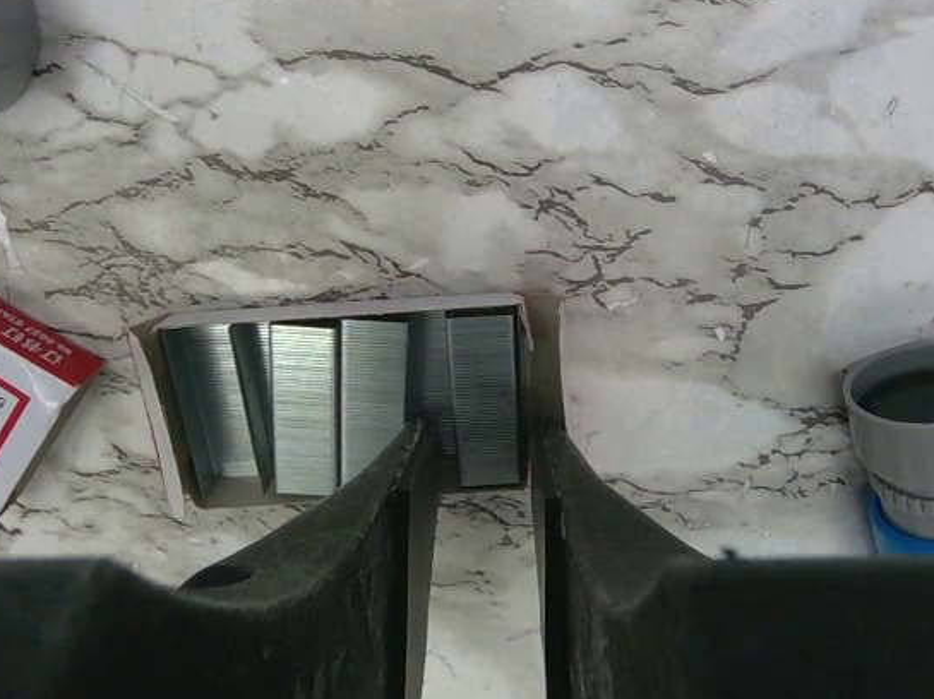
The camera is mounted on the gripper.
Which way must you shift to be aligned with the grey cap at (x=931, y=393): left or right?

Right

